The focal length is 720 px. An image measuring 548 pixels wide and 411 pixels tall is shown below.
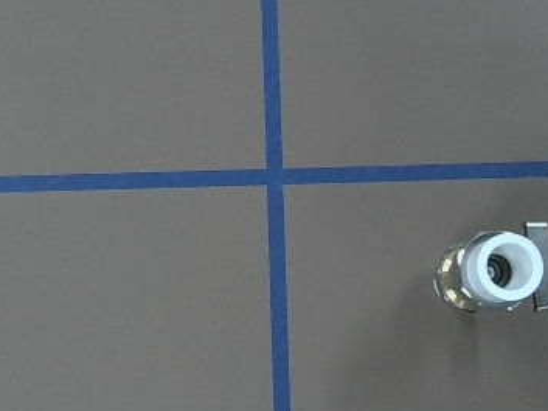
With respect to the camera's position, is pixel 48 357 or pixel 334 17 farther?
pixel 334 17

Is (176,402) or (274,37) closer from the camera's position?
(176,402)

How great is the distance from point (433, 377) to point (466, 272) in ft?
0.332

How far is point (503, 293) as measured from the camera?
342mm

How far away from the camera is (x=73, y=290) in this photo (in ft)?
1.438

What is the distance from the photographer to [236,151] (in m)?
0.450

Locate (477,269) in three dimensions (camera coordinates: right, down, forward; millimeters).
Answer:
(99, 31, 344)

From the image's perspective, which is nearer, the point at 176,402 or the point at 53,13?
the point at 176,402

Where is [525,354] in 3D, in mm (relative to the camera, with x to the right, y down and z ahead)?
(155, 92, 432)

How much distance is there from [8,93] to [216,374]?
21.3 cm

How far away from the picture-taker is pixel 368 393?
0.429m

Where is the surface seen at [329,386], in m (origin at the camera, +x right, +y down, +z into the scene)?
(0.034, 0.110, 0.430)

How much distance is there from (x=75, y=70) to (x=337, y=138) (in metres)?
0.167

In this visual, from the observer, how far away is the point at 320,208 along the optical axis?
0.445 metres

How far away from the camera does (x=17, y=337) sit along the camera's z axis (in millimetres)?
435

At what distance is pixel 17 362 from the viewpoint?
43.3cm

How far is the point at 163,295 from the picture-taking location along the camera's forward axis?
438mm

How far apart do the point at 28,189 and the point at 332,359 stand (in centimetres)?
21.1

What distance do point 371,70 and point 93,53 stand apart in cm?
17.2

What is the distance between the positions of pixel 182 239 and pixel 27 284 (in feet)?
0.314

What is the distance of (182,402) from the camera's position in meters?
0.429
